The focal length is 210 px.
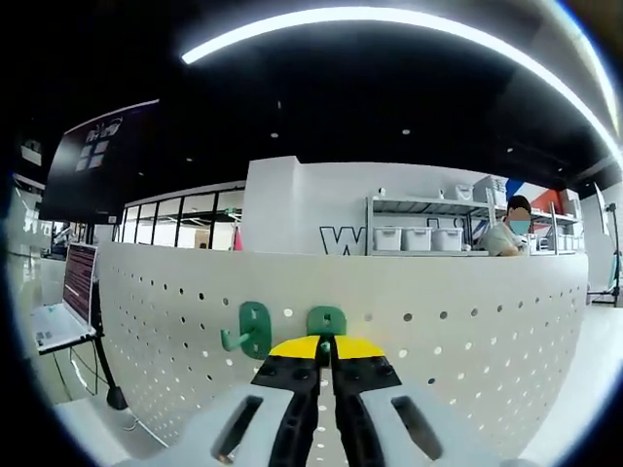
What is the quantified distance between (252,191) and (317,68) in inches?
71.57

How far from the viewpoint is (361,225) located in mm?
2574

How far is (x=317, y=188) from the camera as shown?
108.67 inches

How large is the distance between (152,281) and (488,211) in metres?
2.895

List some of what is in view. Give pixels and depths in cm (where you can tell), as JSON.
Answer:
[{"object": "white perforated mounting plate", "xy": [467, 321], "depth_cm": 10.6}, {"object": "laptop", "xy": [63, 306]}]

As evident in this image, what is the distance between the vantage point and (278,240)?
2518 millimetres

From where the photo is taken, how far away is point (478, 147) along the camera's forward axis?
201.0 cm

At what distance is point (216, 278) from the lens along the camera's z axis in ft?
0.449

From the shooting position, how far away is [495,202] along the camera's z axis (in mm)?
1823

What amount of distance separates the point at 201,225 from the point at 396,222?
11.697 feet

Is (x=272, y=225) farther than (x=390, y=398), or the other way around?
(x=272, y=225)

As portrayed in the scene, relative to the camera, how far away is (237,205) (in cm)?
347.1

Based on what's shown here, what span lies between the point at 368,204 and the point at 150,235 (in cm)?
512.7

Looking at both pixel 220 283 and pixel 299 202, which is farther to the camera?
pixel 299 202

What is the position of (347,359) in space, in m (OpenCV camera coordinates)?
(0.011, 0.054, 0.081)

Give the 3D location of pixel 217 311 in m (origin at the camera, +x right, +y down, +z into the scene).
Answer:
(-0.078, 0.054, 0.134)

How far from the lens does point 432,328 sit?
11.0 cm

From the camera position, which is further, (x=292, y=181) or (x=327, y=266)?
(x=292, y=181)
